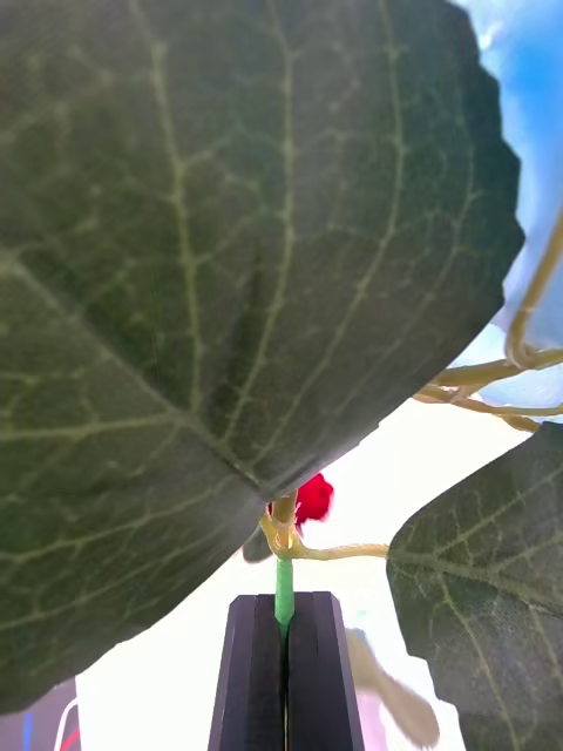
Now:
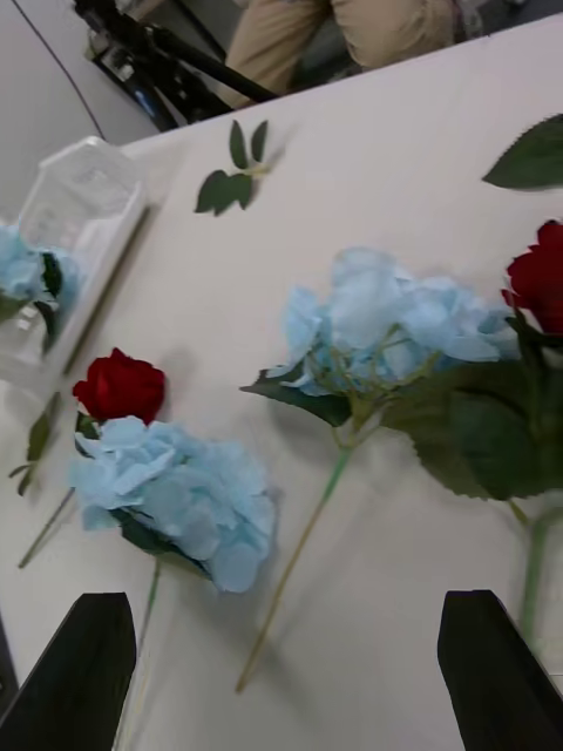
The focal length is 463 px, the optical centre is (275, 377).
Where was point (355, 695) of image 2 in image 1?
out of view
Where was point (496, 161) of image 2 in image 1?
out of view
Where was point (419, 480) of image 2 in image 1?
out of view
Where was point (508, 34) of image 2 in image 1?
out of view
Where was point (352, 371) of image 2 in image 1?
out of view
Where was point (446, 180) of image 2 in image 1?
out of view
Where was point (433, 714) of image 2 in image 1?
out of view
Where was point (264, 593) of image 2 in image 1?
out of view
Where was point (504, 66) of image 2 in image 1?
out of view
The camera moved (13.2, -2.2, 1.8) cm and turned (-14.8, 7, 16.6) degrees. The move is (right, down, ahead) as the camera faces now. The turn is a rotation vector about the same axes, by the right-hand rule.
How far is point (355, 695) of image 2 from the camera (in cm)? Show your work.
Match in image 1: out of view, so can't triangulate
Depth by eye ≈ 24.9 cm
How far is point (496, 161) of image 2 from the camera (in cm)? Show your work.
Match in image 1: out of view, so can't triangulate
Depth by eye ≈ 31.8 cm
